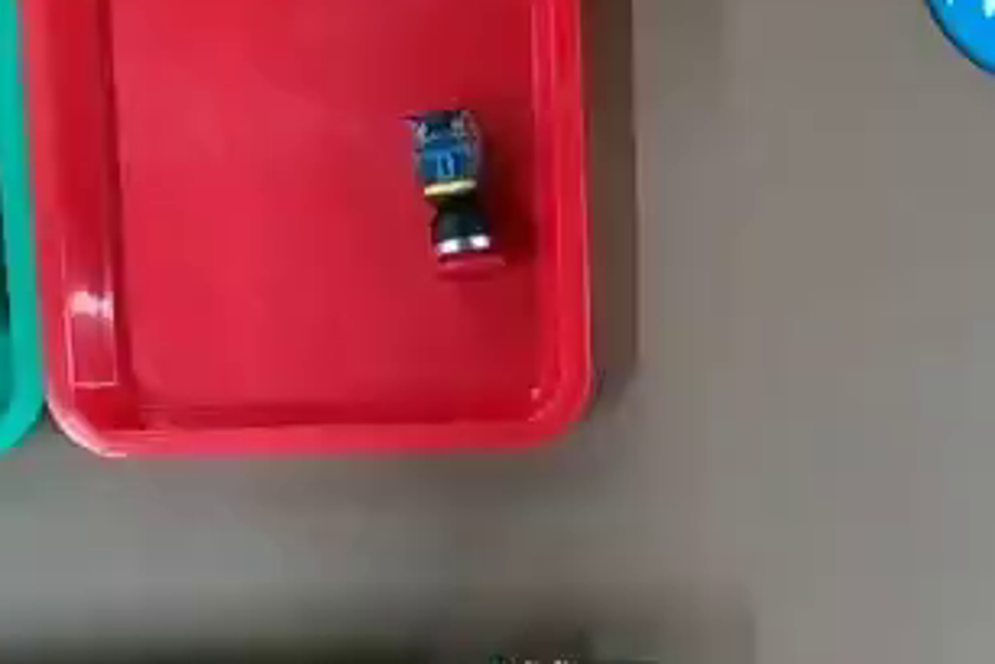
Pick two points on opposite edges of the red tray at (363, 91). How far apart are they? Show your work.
True span ≈ 26.1 cm
Endpoints: (29, 102), (580, 85)
Span in pixels = √((580 - 29)² + (102 - 85)²) = 551 px
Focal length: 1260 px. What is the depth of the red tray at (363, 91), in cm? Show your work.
Depth = focal length × true span / span in pixels = 1260 × 26.1 / 551 = 59.7 cm
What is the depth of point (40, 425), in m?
0.632
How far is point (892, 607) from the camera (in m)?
0.641
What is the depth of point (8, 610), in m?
0.640
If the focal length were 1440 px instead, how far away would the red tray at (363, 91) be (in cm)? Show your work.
Depth = focal length × true span / span in pixels = 1440 × 26.1 / 551 = 68.2 cm
